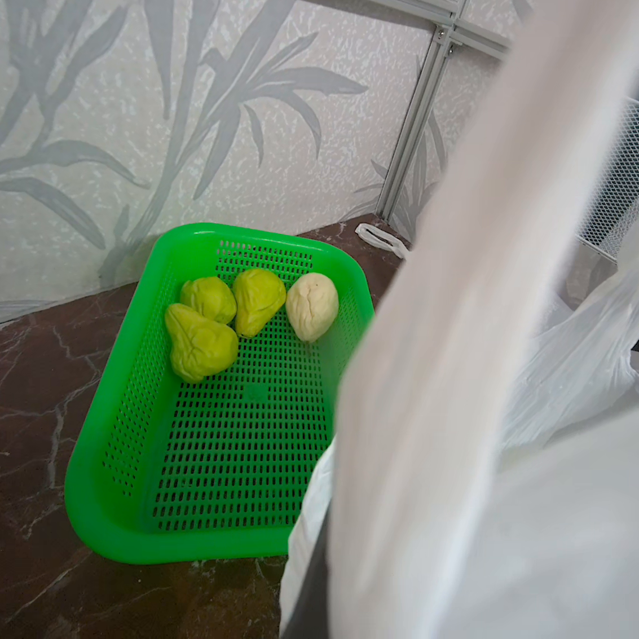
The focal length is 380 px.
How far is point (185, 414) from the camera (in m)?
0.415
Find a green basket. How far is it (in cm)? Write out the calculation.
Location: (190, 466)
Edge pixels: (157, 562), (282, 235)
Size in the image = √((282 − 157)² + (562 − 235)²) = 350 px
Real size ≈ 37.9 cm
Depth = focal length × real size / size in the image = 380 × 37.9 / 350 = 41.1 cm
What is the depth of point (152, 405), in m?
0.397
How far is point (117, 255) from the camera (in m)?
0.528
